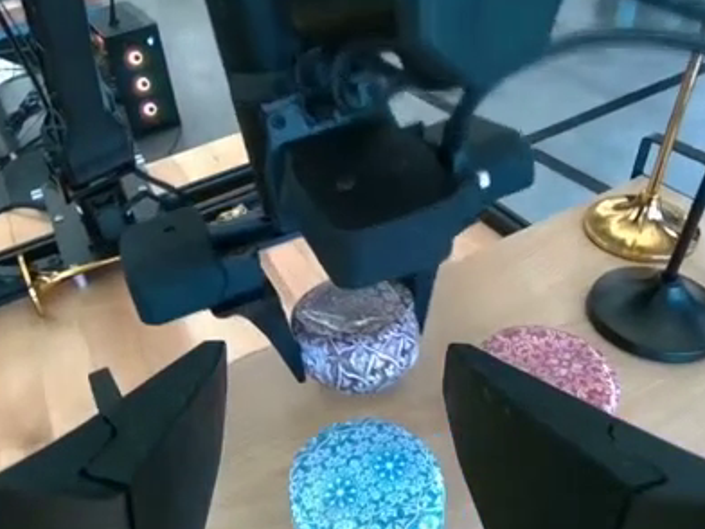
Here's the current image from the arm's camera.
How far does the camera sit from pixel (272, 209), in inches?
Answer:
~9.7in
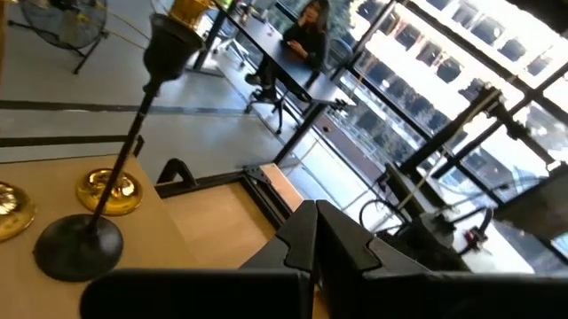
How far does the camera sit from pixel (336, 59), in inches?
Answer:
~135.6in
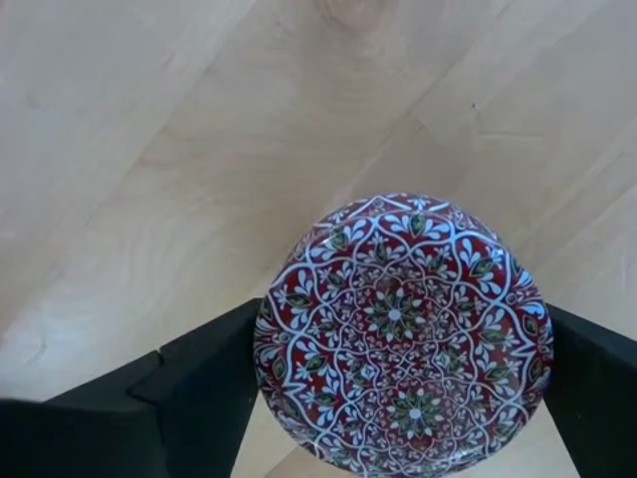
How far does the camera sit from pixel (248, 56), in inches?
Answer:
~4.3in
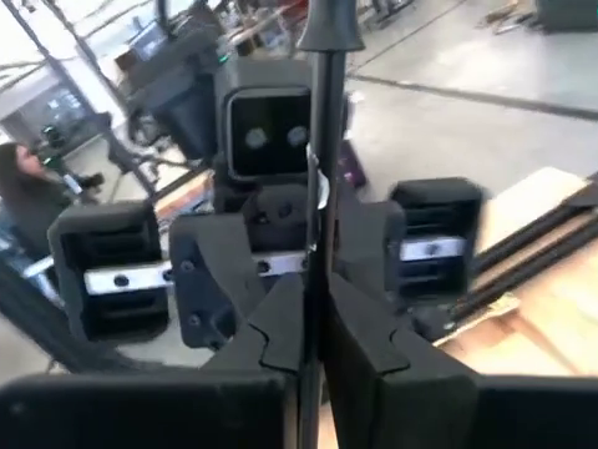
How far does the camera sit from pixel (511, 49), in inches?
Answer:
~131.5in
